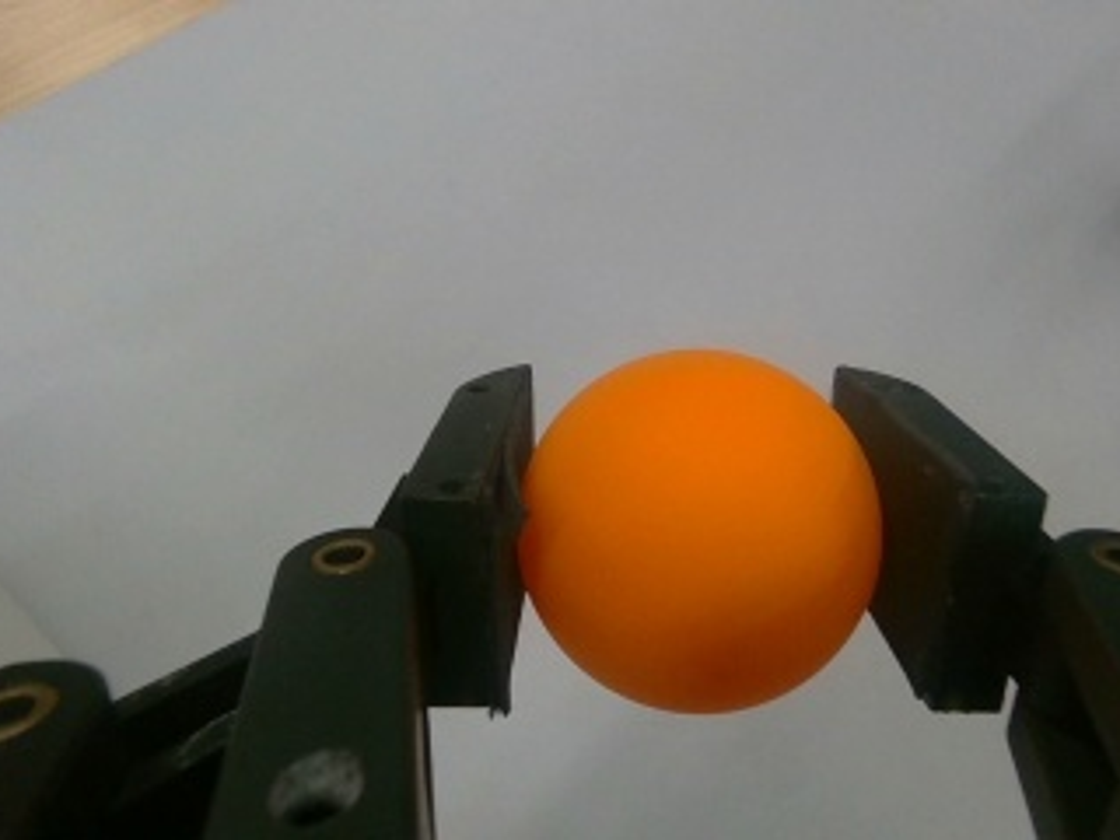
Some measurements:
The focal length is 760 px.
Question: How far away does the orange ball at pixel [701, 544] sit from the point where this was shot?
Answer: Approx. 8.0 cm.

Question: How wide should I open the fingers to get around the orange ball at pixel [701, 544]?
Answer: Approx. 4.2 cm.

